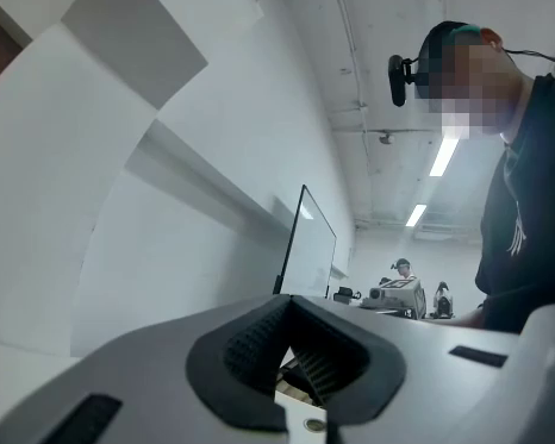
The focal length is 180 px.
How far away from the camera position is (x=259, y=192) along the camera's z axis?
3.057ft

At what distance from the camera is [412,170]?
2.573m

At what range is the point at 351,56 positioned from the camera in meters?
1.222

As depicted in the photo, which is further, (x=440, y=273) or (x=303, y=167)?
(x=440, y=273)

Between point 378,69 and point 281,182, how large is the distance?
164.2 cm

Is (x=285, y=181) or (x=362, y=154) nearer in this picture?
(x=285, y=181)

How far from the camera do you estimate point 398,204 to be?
3.598m

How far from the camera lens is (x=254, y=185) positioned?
2.917 feet

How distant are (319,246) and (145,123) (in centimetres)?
138.4

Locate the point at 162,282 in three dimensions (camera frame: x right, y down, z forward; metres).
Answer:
(-0.473, 0.253, 0.660)

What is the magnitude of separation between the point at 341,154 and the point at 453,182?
232.6 centimetres

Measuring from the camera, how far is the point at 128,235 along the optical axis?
0.531m

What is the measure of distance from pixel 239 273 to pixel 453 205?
462.7cm

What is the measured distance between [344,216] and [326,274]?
1.966m

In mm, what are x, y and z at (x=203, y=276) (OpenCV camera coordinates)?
(-368, 272, 843)

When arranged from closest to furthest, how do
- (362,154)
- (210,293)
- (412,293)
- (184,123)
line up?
(412,293) → (184,123) → (210,293) → (362,154)

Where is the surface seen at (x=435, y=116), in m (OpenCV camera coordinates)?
(1.857, -1.244, 1.464)

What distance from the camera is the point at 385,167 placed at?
272.7cm

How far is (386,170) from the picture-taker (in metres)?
2.792

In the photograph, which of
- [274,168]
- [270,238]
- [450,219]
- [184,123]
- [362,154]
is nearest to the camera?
[184,123]

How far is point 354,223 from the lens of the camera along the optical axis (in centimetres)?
487.7

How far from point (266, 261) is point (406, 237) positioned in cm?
491.4

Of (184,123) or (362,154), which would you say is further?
(362,154)
